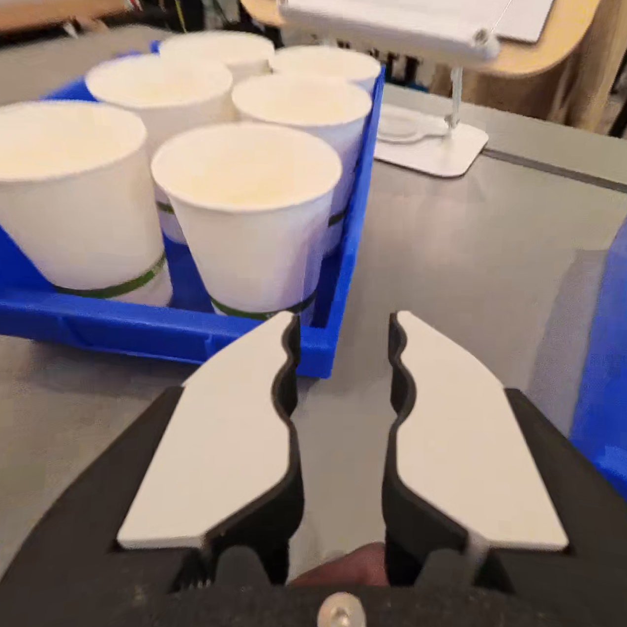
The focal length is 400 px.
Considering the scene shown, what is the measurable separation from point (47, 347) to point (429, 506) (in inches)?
10.75

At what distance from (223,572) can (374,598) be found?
0.073 ft

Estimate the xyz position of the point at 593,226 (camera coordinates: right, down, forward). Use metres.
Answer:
(0.283, -0.085, 0.381)

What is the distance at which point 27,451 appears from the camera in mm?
212

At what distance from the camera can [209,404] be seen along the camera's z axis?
0.088 metres

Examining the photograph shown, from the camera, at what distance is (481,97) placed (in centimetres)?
160.7

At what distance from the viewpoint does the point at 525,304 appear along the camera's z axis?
297mm

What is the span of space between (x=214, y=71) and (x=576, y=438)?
326 millimetres

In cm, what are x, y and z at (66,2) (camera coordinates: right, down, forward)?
(-42.5, -53.9, 79.2)

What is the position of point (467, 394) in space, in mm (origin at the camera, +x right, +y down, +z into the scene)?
(36, 19, 87)

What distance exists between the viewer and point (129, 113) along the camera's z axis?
9.39 inches

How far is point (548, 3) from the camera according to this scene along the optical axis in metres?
0.328

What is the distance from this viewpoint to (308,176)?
200mm

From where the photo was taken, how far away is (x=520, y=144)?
0.520m

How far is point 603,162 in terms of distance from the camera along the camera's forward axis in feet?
1.607

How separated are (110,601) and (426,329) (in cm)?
9.1
